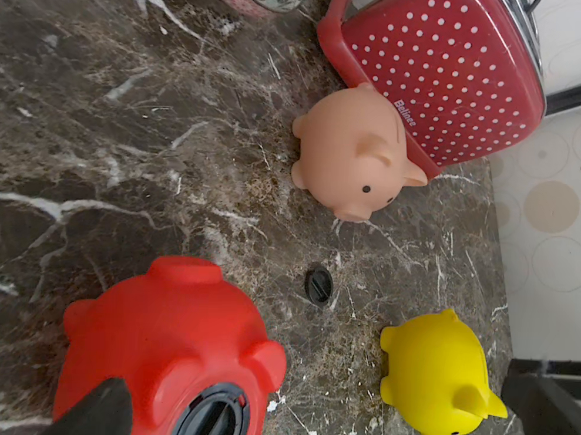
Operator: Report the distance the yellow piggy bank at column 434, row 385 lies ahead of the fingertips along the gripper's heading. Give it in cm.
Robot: 19.9
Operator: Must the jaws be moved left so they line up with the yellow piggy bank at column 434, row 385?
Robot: no
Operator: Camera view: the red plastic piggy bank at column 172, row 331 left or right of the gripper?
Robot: left
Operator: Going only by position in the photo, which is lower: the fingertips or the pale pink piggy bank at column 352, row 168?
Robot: the fingertips
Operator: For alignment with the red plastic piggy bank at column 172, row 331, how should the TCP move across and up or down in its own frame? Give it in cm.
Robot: left: 7.0 and down: 5.3
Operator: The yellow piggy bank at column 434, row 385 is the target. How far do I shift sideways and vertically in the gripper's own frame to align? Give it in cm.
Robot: right: 10.8 and down: 26.3
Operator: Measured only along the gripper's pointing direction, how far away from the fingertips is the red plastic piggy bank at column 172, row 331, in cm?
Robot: 6.9
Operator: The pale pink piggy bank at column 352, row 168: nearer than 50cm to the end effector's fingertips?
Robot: yes
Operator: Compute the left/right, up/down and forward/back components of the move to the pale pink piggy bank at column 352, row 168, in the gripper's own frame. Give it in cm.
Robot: right: 2.3, down: 6.0 and forward: 24.6
